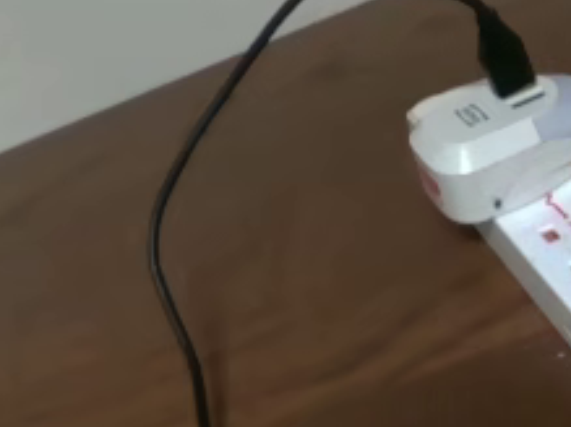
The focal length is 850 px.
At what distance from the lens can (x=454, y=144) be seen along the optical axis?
1.085 ft

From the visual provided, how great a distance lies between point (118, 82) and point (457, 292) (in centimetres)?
33.3

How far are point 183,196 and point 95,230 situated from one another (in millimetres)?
54

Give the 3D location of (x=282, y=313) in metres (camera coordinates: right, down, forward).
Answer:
(-0.002, 0.043, 0.370)

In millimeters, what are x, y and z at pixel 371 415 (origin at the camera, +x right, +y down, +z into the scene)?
(30, 72, 311)

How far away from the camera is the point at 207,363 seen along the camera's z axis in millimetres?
360

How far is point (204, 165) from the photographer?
491mm

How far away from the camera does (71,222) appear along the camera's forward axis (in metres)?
0.487

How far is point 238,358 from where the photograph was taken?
0.357m

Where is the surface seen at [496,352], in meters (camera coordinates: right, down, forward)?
(0.075, 0.050, 0.318)

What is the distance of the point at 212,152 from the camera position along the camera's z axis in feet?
1.639

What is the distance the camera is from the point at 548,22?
495 mm

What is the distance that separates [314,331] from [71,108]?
31.9 cm

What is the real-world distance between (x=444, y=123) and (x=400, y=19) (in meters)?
0.234

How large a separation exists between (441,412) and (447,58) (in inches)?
10.05

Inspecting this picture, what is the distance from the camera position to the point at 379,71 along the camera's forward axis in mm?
513

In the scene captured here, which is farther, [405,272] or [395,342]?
[405,272]

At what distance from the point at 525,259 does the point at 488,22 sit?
3.50 inches

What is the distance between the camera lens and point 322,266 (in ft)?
1.271
